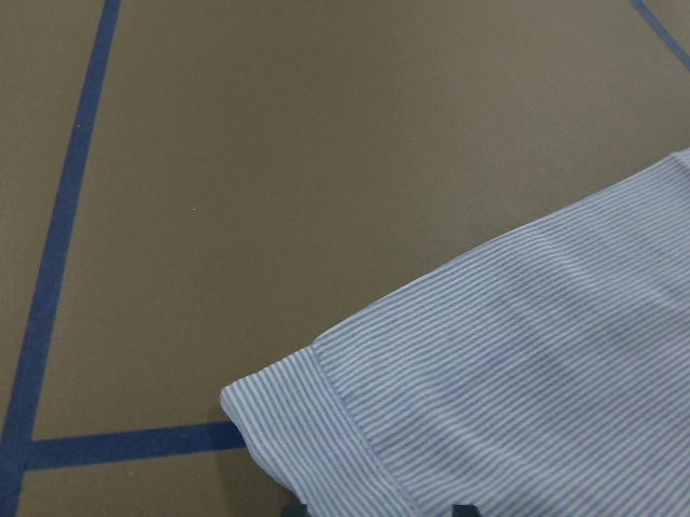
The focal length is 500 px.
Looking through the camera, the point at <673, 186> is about 27.8cm away.
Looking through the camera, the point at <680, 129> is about 31.3cm away.
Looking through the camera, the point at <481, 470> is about 17.4cm away.
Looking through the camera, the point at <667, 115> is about 31.9cm away.
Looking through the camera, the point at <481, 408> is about 19.0cm away.
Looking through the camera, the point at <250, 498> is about 16.9cm away.
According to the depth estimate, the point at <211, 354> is 19.6cm from the camera.
